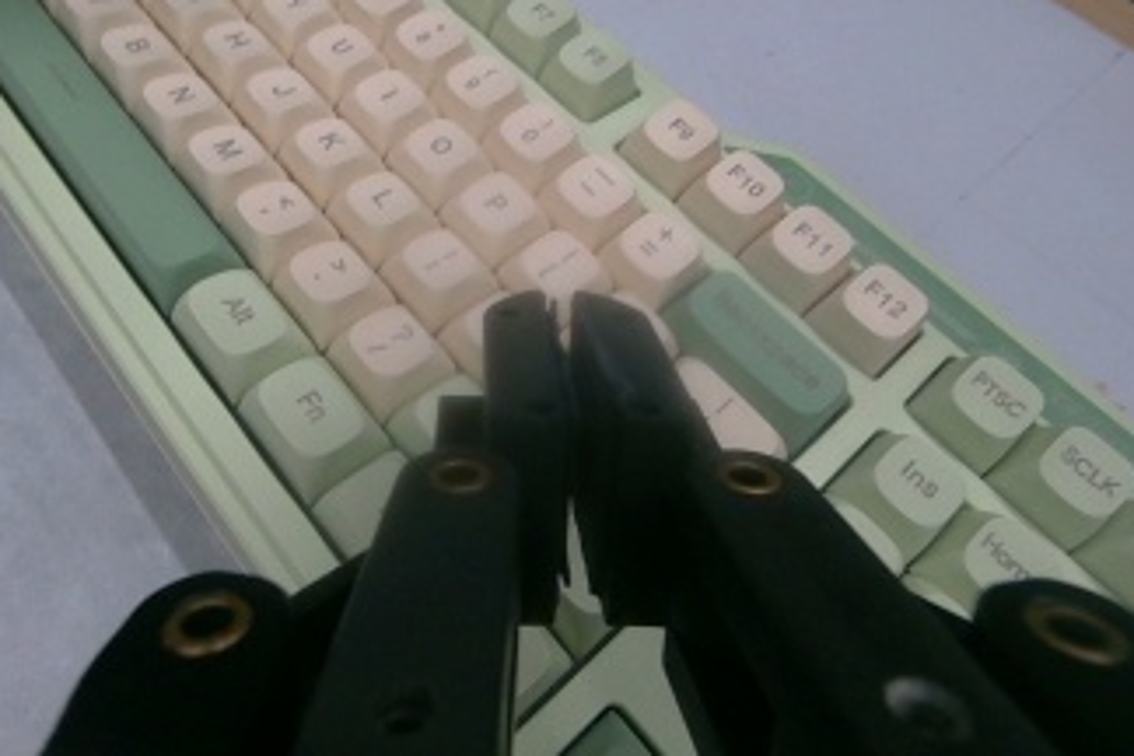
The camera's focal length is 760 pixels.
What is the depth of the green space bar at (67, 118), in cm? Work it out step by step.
Actual size ≈ 1.7 cm
Edge pixels: (40, 139), (107, 88)
Size in the image = √((107 − 40)² + (139 − 88)²) = 84 px
Depth = focal length × actual size ÷ size in the image = 760 × 1.7 ÷ 84 = 15.4 cm
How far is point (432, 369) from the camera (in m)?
0.137
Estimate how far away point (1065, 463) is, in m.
0.138
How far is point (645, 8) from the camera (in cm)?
26.4
